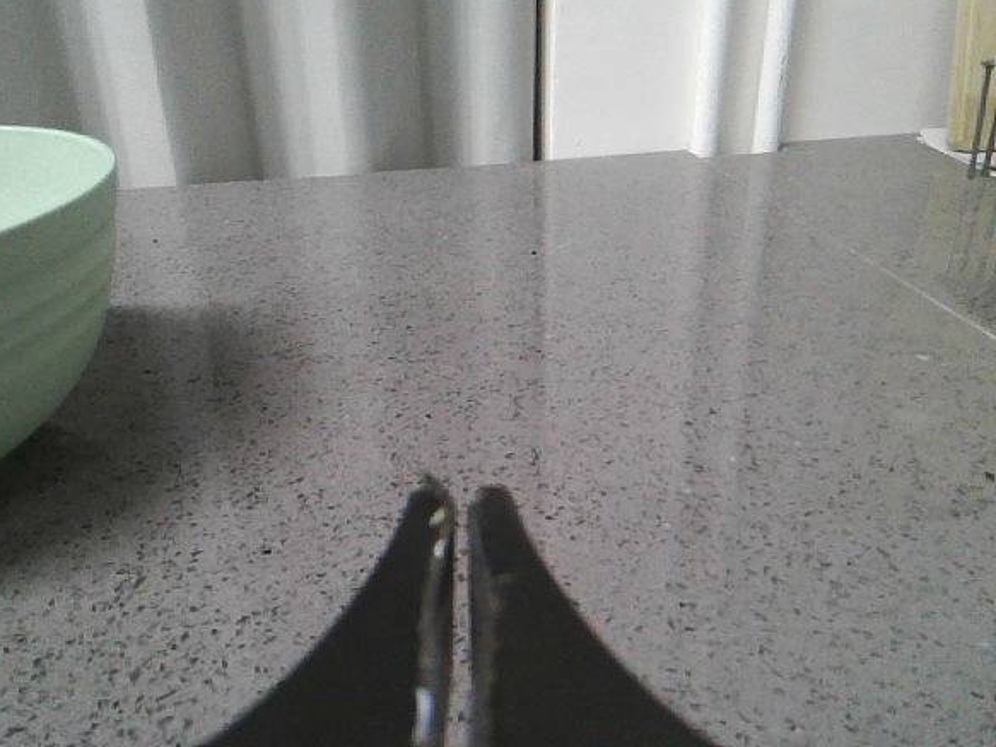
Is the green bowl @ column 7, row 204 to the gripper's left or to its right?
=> Easy: left.
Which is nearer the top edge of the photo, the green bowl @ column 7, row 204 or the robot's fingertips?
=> The green bowl @ column 7, row 204 is nearer the top of the photo than the robot's fingertips.
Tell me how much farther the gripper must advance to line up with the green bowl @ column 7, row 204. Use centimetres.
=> I'd say 24.0 centimetres.
